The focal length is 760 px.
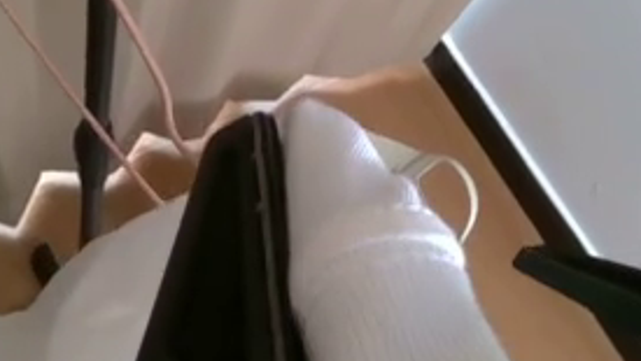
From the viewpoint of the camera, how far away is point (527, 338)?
1.588m

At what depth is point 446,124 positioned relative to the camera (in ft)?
5.825

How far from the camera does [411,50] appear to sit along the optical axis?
172.9 centimetres

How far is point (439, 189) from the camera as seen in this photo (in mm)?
1335

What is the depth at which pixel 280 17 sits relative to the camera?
1263mm

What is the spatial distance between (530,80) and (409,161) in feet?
1.283

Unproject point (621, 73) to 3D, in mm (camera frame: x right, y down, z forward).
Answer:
(516, -188, 1399)

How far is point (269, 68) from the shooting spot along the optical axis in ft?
4.691

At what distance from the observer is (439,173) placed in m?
1.299

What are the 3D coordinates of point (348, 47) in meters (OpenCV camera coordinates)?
(0.049, -0.265, 1.531)

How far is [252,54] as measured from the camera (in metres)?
1.340

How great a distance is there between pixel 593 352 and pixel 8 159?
120.0 centimetres

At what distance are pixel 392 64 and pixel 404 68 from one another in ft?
0.218

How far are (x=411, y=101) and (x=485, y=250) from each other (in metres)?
0.375

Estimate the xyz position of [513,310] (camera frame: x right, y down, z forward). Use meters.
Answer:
(0.384, 0.264, 1.609)

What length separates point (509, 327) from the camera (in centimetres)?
159.2
